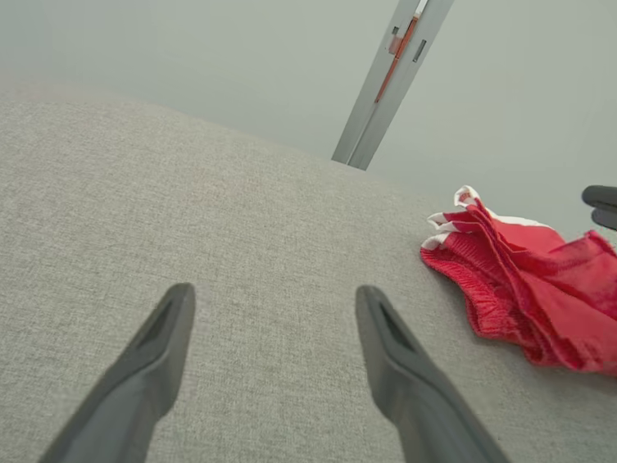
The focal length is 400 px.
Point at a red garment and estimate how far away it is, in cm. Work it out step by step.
Location: (559, 302)
Edge pixels: (534, 363), (579, 239)
Size in the image = √((579 - 534)² + (363 - 239)²) = 132 px
Actual size ≈ 8.9 cm
Depth = focal length · actual size / size in the image = 400 · 8.9 / 132 = 27.0 cm
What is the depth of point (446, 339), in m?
0.259
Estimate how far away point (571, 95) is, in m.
0.691
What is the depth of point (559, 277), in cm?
26.1
